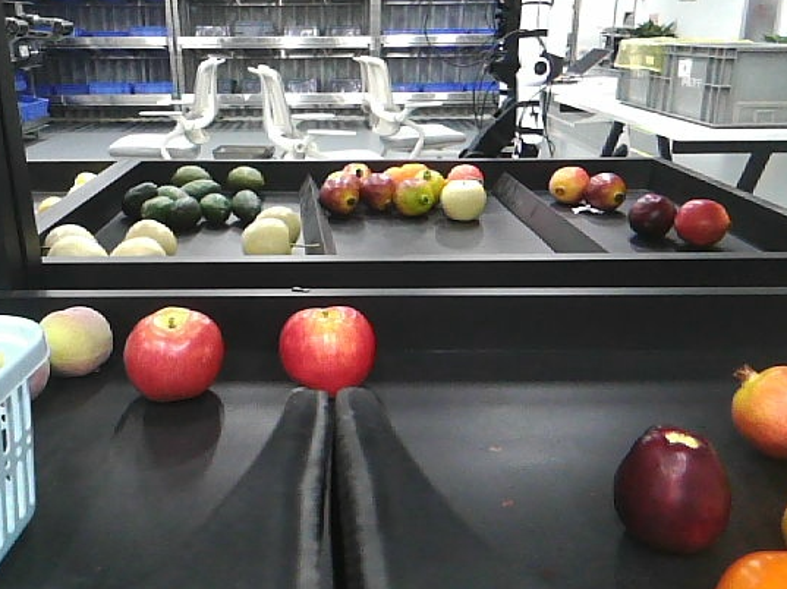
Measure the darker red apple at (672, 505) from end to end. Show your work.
Actual size: about 8.4 cm
Endpoints: (672, 427), (672, 551)
Apparent size = 551 - 427 = 124 px
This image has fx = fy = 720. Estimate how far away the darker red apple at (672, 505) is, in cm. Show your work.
Depth = focal length * actual size / apparent size = 720 * 8.4 / 124 = 48.8 cm
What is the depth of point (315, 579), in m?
0.071
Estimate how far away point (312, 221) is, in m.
1.249
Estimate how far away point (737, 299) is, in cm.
82.4
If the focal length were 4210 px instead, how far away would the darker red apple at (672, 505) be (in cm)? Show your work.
Depth = focal length * actual size / apparent size = 4210 * 8.4 / 124 = 285.2 cm
